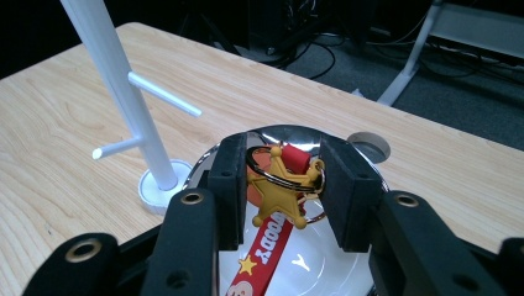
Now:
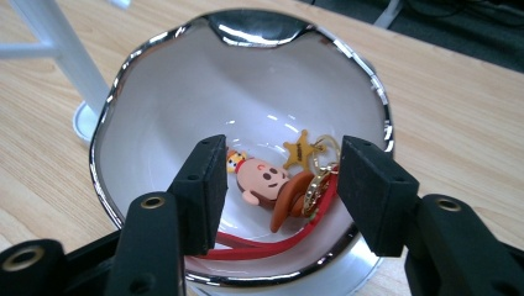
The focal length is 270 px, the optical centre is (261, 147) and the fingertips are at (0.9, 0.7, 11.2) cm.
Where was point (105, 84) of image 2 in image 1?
[168, 159]
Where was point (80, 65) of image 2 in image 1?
[155, 148]
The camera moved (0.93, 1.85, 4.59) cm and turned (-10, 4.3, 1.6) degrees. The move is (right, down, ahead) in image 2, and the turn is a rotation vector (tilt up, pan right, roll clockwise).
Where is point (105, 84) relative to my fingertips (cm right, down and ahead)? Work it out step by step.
In image 1: (168, 159)
Lens distortion: small
With the camera's turn undone = (168, 159) rotated by (10, -4.3, -1.6) degrees = (144, 114)
Parallax in x = 144 - 105 = 39 px
Pixels from centre = 144 - 261 = -117 px
Depth = (focal length × move right - pixels from centre × move ahead) / parallax = (270 × 0.93 - (-117) × 4.59) / 39 = (251.1 - (-537.03)) / 39 = 788.13 / 39 = 20.2 cm
Right of the camera ≈ -11.8 cm
Down from the camera ≈ -4.8 cm
Offset = (right, down, depth) - fingertips = (-11.8, -4.8, 20.2) - (0.9, 0.7, 11.2) = (-12.7, -5.5, 9.0) cm
Would closing now pinch that exact spot? no
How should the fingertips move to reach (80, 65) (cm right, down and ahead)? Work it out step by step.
In image 1: (155, 148)
Lens distortion: small
With the camera's turn undone = (155, 148) rotated by (10, -4.3, -1.6) degrees = (129, 103)
Parallax in x = 129 - 80 = 49 px
Pixels from centre = 129 - 261 = -132 px
Depth = (focal length × move right - pixels from centre × move ahead) / parallax = (270 × 0.93 - (-132) × 4.59) / 49 = (251.1 - (-605.88)) / 49 = 856.98 / 49 = 17.5 cm
Right of the camera ≈ -11.9 cm
Down from the camera ≈ -5.4 cm
Offset = (right, down, depth) - fingertips = (-11.9, -5.4, 17.5) - (0.9, 0.7, 11.2) = (-12.8, -6.1, 6.3) cm
Would closing now pinch that exact spot? no
